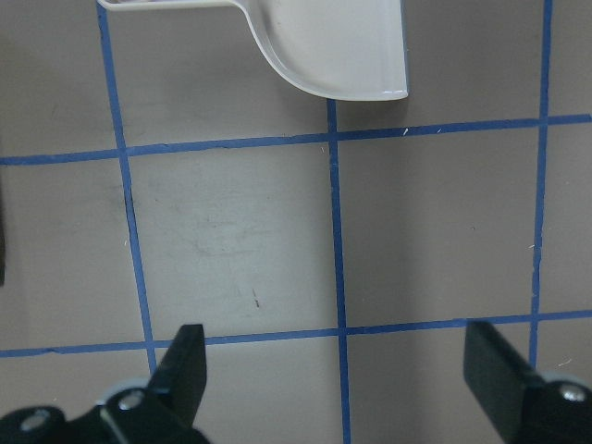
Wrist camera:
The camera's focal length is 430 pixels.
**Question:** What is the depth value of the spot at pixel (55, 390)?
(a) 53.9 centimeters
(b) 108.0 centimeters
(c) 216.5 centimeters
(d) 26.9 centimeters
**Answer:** (a)

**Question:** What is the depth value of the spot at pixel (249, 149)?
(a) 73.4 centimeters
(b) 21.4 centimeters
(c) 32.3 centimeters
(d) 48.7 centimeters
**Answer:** (d)

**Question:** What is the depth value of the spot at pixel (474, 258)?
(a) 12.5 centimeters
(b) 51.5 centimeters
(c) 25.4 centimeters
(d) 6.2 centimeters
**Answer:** (b)

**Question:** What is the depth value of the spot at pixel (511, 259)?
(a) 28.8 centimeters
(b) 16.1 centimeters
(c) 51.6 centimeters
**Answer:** (c)

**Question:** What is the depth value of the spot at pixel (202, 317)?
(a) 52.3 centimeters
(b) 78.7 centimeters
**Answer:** (a)

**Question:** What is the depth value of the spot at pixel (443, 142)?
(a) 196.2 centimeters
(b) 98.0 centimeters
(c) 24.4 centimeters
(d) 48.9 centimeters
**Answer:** (d)

